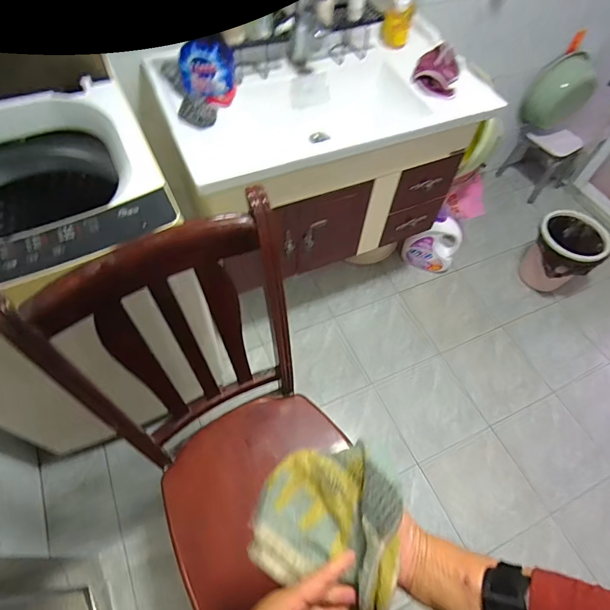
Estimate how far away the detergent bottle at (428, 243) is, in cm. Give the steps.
Opposite edges: (406, 263), (455, 219)
True span ≈ 25.8 cm
Span in pixels = √((455 − 406)² + (263 − 219)²) = 66 px
Focal length ≈ 410 px
Depth = focal length × true span ÷ span in pixels = 410 × 25.8 ÷ 66 = 160.3 cm
